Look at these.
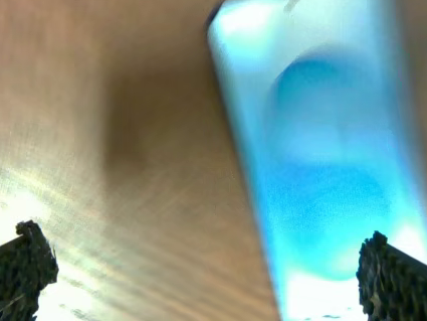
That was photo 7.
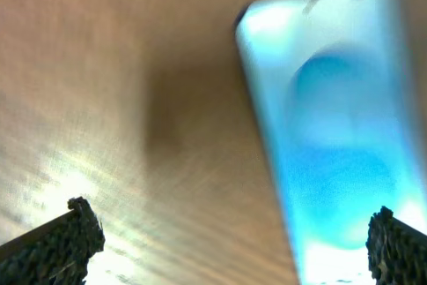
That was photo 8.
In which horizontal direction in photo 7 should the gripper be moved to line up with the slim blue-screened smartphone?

right

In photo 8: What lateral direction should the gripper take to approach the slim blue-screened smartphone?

right

